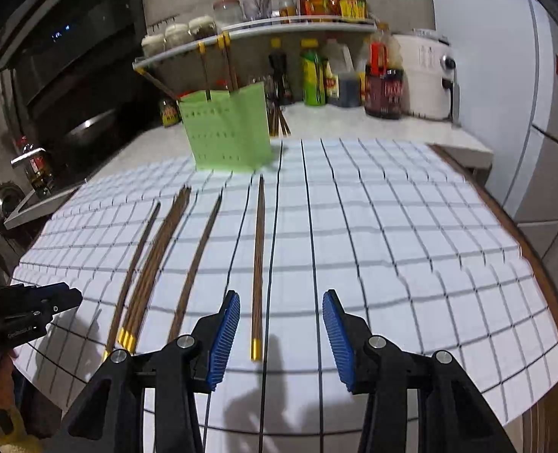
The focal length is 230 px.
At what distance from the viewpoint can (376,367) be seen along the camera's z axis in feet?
0.19

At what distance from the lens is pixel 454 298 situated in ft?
0.52

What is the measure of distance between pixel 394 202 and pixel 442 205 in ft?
0.24

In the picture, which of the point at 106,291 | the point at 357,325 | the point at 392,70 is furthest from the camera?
the point at 392,70

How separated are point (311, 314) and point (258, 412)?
0.09 metres

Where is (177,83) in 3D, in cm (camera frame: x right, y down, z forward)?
(-38.7, -55.6, 71.7)

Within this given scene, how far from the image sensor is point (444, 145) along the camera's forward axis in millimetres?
429

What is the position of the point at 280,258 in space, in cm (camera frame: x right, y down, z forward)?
(0.1, 3.1, 22.5)

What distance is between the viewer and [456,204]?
0.26 meters

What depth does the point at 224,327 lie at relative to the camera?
8.3 centimetres

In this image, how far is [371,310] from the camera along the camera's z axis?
0.17 m

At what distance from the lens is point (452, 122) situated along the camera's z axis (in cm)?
58.2

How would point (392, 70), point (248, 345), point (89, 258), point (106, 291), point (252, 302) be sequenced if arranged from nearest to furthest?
point (248, 345) → point (252, 302) → point (106, 291) → point (89, 258) → point (392, 70)

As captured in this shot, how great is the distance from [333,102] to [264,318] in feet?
2.40

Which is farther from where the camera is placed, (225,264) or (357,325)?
(225,264)

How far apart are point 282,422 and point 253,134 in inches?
14.28

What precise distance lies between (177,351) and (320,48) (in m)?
0.83

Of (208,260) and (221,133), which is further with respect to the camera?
(221,133)

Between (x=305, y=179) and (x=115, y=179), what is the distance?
464 mm

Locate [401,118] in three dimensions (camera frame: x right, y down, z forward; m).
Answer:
(0.366, -0.332, 0.581)

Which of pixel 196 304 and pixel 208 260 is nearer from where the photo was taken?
pixel 196 304

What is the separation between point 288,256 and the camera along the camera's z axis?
0.741 ft

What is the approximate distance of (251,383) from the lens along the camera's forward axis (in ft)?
0.46
